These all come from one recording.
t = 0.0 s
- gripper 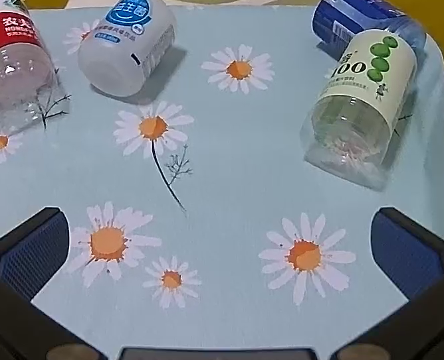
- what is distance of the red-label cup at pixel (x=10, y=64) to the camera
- approx. 34.0 centimetres
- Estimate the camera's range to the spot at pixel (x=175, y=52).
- approx. 40.4 centimetres
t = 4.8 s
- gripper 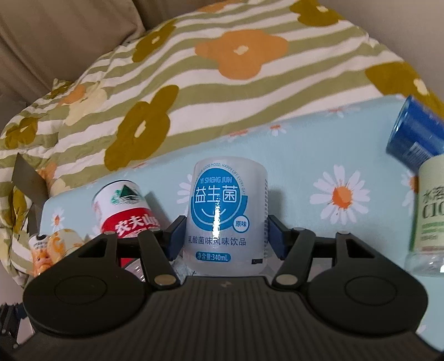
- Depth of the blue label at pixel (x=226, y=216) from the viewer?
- approx. 11.4 centimetres
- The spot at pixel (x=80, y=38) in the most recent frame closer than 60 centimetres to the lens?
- no
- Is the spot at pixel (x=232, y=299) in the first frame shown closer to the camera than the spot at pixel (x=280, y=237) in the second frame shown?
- no
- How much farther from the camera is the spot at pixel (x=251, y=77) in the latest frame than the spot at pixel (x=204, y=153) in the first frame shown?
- 10.3 centimetres
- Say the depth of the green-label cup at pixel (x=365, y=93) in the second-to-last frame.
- approx. 29.7 centimetres
